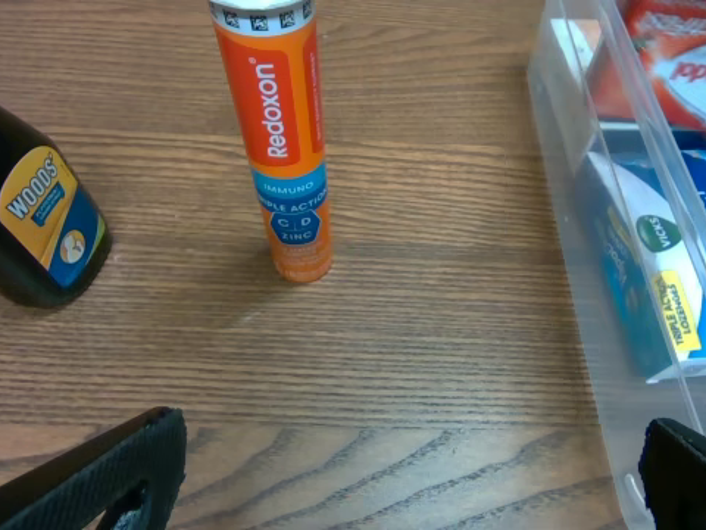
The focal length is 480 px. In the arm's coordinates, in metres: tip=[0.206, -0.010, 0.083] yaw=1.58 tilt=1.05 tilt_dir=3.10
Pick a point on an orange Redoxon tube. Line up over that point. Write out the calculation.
Orange Redoxon tube: pixel (265, 28)
Spot straight below the gripper: (383, 502)
Gap right in the picture ≈ -0.040 m
Gap up in the picture ≈ 0.090 m
Picture right, in the arm's axes = (cos(yaw), sin(yaw)) = (cos(1.58), sin(1.58)) = (-0.009, 1.000)
Picture up, in the arm's axes = (-sin(yaw), cos(yaw)) = (-1.000, -0.009)
Move = gap right × picture right + gap up × picture up = -0.040 × (-0.009, 1.000) + 0.090 × (-1.000, -0.009) = (-0.090, -0.041) m
New position = tip + move = (0.206, -0.010) + (-0.090, -0.041) = (0.116, -0.051) m
Distance to move = √((-0.090)² + (-0.041)²) = 0.099 m
Already lined up (within 0.02 m)? 0.099 ≥ 0.02, so no
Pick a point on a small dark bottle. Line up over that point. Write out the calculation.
Small dark bottle: pixel (22, 227)
Spot straight below the gripper: (383, 502)
Gap right in the picture ≈ -0.135 m
Gap up in the picture ≈ 0.079 m
Picture right, in the arm's axes = (cos(yaw), sin(yaw)) = (cos(1.58), sin(1.58)) = (-0.009, 1.000)
Picture up, in the arm's axes = (-sin(yaw), cos(yaw)) = (-1.000, -0.009)
Move = gap right × picture right + gap up × picture up = -0.135 × (-0.009, 1.000) + 0.079 × (-1.000, -0.009) = (-0.078, -0.136) m
New position = tip + move = (0.206, -0.010) + (-0.078, -0.136) = (0.128, -0.146) m
Distance to move = √((-0.078)² + (-0.136)²) = 0.157 m
Already lined up (within 0.02 m)? 0.157 ≥ 0.02, so no
